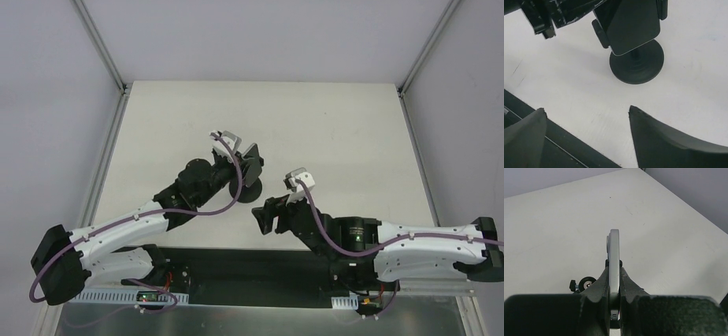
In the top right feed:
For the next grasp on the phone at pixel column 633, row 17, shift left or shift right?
right
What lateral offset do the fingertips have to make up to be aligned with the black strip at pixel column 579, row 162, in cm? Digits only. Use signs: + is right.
-1.7
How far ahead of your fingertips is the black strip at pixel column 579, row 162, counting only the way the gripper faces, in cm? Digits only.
3.4
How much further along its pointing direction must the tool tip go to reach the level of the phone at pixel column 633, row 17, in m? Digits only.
0.129
